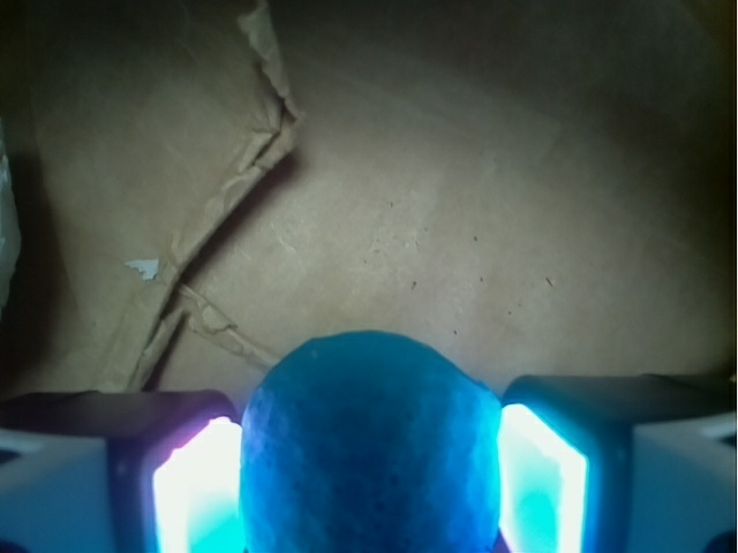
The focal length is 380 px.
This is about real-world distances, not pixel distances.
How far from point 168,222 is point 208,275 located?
13 mm

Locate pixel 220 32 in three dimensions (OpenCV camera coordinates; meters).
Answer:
(-0.027, -0.052, 0.076)

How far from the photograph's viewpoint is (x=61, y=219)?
0.071 meters

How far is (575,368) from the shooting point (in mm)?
73

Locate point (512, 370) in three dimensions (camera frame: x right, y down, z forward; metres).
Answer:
(0.032, 0.017, 0.073)

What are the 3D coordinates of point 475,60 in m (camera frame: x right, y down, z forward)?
(0.027, -0.047, 0.078)

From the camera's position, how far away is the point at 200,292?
73mm

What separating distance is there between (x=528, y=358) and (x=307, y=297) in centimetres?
4.5

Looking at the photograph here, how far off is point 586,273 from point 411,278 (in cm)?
3.6

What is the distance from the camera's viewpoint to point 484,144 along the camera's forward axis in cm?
7.8

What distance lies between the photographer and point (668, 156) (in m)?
0.079

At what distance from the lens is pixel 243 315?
0.073 metres

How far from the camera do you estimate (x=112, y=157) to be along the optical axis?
0.239ft

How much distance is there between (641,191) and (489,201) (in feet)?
0.115

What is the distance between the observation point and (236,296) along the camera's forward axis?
0.073 m

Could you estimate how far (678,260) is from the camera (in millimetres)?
77

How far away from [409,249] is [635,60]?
0.068 m
